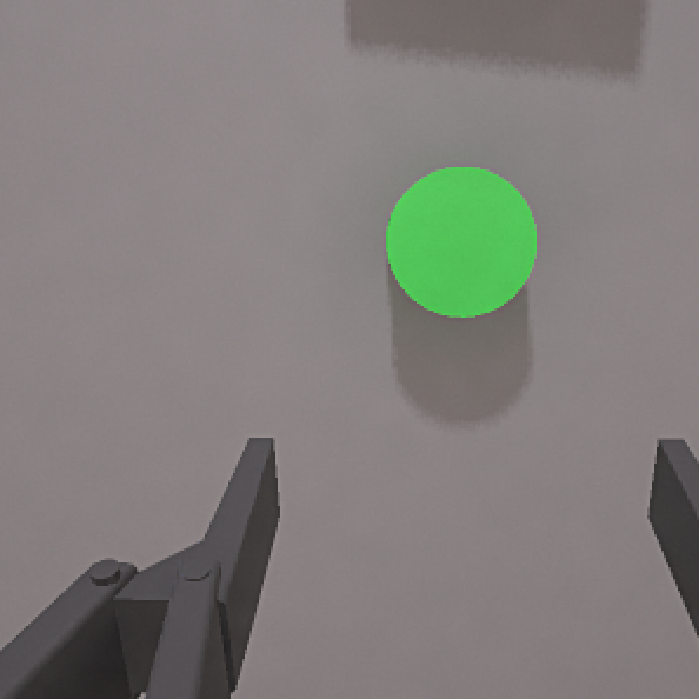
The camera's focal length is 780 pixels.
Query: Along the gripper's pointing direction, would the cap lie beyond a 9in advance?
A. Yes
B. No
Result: B.
